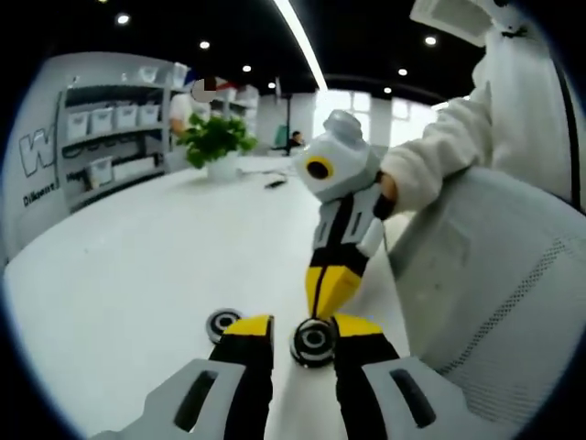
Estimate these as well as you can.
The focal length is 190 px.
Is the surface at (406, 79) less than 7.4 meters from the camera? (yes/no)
Yes.
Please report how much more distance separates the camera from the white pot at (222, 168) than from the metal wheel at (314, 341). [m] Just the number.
0.623
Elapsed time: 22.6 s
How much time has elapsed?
22.6 seconds have elapsed.
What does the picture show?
A gripper reaches toward a round, dark ringed object on a white table, with another hand-held gripper, a plant and shelves in view.
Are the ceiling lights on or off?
Switched on
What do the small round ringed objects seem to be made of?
They seem to be made of metal.
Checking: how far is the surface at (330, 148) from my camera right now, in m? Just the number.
0.167
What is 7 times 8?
56
